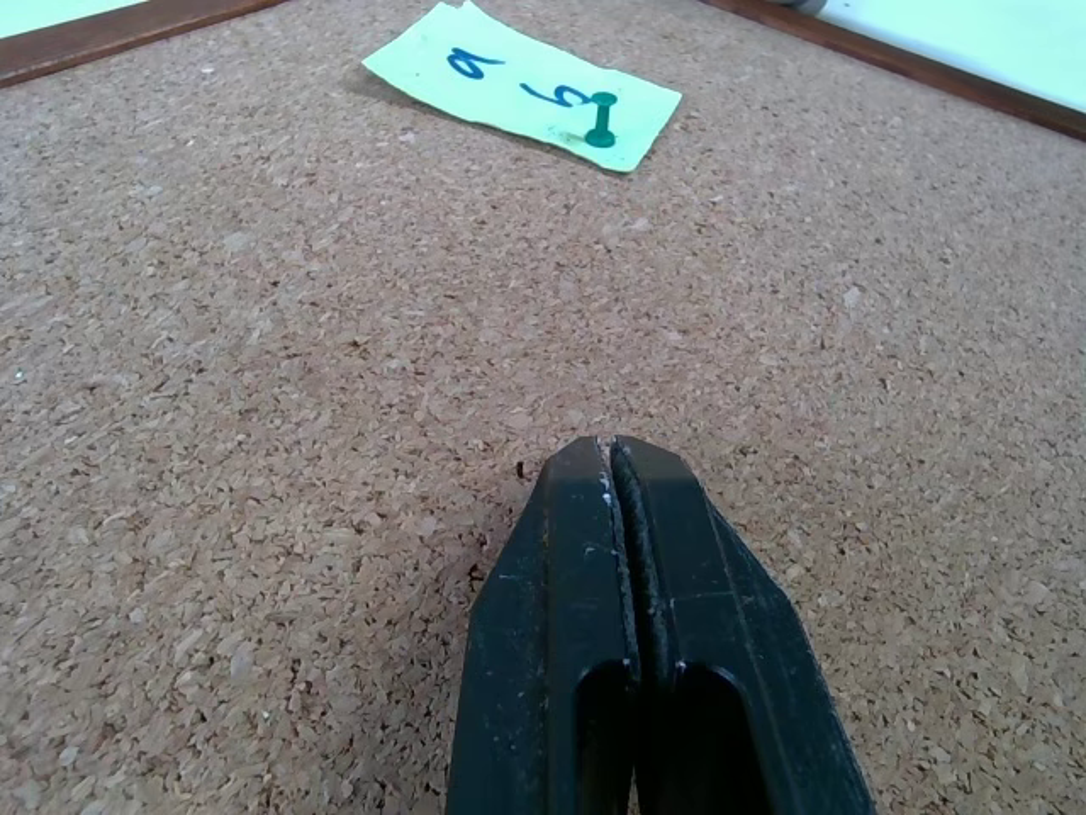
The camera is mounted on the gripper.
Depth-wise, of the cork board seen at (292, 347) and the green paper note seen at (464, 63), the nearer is the cork board.
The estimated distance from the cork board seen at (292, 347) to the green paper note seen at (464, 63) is twelve centimetres.
